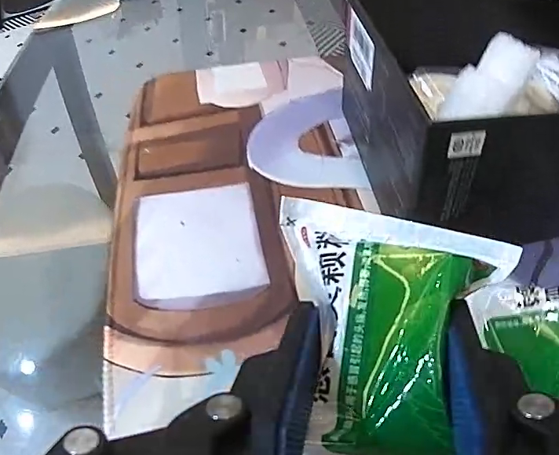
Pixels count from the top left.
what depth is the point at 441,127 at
about 14.2 cm
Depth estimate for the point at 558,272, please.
about 18.5 cm
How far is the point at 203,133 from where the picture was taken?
about 26.4 cm
